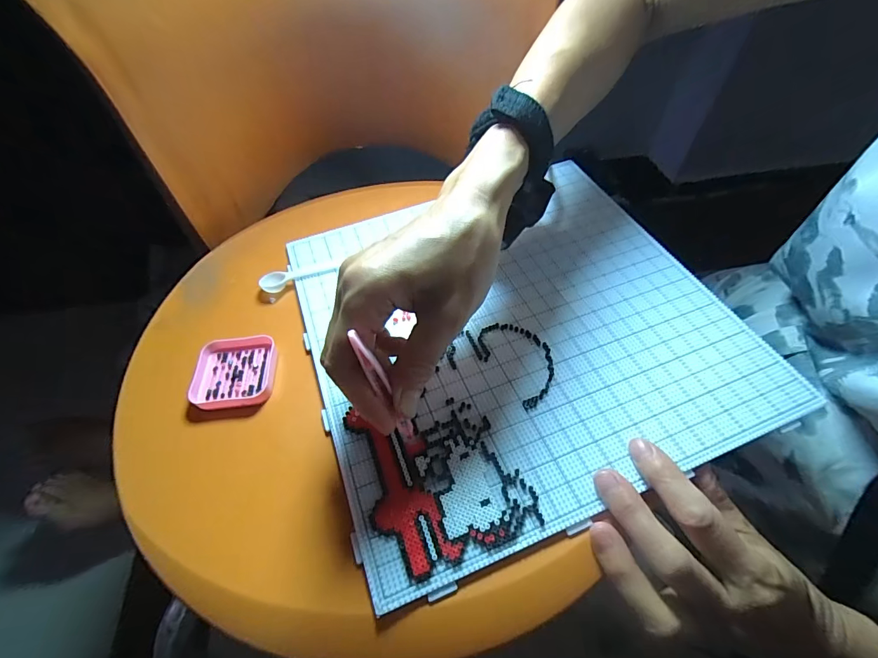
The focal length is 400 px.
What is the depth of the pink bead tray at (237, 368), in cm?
27.1
